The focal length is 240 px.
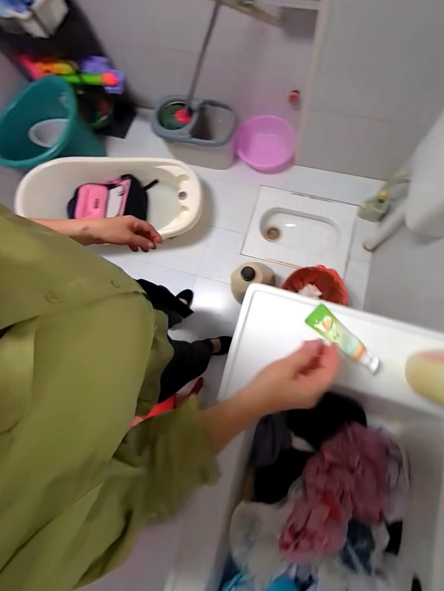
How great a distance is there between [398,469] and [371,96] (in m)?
1.397

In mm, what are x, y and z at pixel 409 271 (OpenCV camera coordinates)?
(1003, -140, 1183)

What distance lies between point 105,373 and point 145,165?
130.6 cm

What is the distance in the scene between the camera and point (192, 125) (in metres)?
1.222

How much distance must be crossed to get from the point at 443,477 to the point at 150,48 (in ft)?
6.406

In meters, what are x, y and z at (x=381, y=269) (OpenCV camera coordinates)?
(0.862, -0.152, 1.211)

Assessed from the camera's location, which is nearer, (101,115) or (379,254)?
(379,254)

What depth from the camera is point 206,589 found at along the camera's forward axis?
1.599ft

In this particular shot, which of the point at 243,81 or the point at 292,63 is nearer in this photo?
the point at 292,63

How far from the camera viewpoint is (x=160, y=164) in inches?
49.40

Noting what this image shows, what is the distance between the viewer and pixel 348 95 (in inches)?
40.47

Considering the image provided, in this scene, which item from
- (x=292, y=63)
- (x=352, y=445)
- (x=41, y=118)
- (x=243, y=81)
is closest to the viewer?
(x=352, y=445)

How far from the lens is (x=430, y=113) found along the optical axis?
0.867 metres

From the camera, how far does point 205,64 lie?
4.029 ft

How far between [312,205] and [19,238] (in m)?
1.393

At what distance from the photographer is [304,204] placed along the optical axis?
1350 mm

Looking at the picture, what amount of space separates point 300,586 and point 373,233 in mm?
1303

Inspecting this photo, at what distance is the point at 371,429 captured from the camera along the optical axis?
0.478m

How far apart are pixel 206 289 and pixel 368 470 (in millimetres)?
1055

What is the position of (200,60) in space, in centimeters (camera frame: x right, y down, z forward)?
(-10.0, -124.5, 117.9)

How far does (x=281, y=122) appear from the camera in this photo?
1298 millimetres

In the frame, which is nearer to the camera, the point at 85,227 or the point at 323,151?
the point at 85,227

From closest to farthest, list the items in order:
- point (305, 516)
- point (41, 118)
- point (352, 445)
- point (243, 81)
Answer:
point (305, 516) → point (352, 445) → point (243, 81) → point (41, 118)
